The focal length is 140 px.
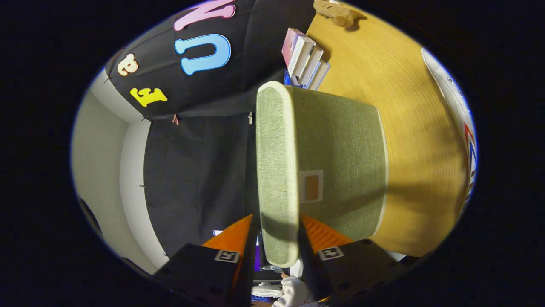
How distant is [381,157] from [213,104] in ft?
3.739

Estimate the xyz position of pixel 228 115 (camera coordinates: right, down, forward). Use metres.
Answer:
(-0.394, -0.421, 1.081)

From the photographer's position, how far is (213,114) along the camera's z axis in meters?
1.045

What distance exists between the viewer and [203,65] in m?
0.517

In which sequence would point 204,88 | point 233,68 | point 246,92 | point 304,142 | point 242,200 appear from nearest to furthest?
point 304,142
point 233,68
point 204,88
point 246,92
point 242,200

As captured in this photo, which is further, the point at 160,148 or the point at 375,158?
the point at 160,148

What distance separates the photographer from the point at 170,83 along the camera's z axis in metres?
0.568

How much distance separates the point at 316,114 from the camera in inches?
6.21

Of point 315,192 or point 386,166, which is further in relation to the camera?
point 386,166

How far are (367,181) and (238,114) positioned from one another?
3.694 feet

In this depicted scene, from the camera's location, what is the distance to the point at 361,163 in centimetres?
16.9

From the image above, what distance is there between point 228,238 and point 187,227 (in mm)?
1216

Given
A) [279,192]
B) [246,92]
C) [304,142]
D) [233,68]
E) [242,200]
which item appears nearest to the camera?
[279,192]

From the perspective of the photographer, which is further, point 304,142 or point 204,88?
point 204,88

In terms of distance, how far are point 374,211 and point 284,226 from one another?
173 mm

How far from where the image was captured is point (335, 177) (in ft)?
0.524

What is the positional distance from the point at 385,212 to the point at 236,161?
3.285 feet

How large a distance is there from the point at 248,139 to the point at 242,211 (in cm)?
64.3

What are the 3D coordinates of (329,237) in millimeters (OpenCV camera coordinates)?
(41, 69, 85)

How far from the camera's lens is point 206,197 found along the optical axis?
0.962 meters

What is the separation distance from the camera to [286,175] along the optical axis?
0.116 m

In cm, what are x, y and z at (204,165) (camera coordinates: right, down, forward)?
(-55.6, 6.0, 99.6)

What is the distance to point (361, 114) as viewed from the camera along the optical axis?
175mm
